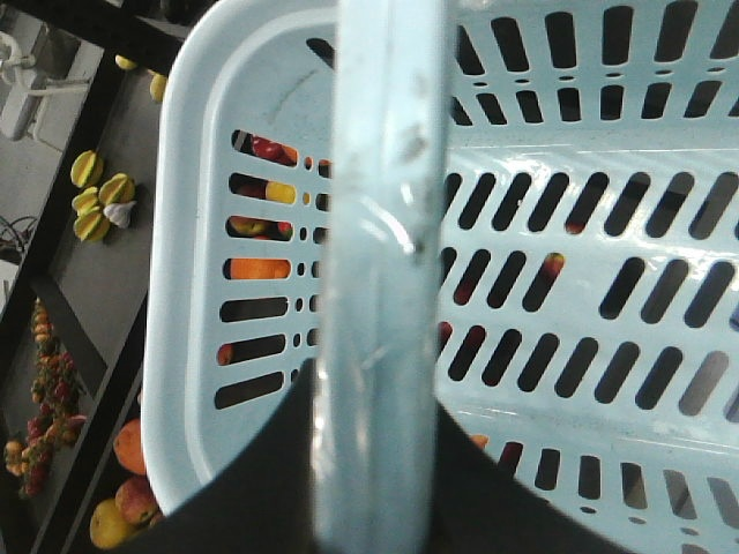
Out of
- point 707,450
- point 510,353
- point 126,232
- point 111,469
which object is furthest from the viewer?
point 126,232

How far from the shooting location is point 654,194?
27.1cm

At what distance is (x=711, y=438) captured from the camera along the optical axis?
0.259 metres

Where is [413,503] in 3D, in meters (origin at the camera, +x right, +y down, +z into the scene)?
(0.007, 0.030, 0.069)

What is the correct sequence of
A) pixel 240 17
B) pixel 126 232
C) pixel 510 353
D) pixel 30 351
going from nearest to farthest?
pixel 240 17 < pixel 510 353 < pixel 126 232 < pixel 30 351

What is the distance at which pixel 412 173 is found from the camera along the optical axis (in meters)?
0.073

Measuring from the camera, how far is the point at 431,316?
7.3 centimetres

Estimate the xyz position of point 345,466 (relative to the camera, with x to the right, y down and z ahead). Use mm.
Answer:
(-1, 26, 69)

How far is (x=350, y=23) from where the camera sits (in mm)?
75

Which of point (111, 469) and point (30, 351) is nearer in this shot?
point (111, 469)

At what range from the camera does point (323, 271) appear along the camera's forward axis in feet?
0.239

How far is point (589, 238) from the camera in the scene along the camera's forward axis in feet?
0.935

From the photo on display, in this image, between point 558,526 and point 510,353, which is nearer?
point 558,526

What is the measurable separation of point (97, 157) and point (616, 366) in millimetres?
1482

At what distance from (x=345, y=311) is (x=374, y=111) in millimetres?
26

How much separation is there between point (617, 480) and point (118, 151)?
57.94 inches

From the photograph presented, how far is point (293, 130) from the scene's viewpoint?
25.3cm

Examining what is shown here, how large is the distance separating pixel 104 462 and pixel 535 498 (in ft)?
3.659

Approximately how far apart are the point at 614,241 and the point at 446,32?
0.774 feet

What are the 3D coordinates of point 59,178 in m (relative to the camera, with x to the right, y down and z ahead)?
(-0.799, -0.200, 1.545)

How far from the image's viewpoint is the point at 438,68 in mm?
74

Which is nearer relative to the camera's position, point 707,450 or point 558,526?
point 558,526

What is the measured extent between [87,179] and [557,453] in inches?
57.68
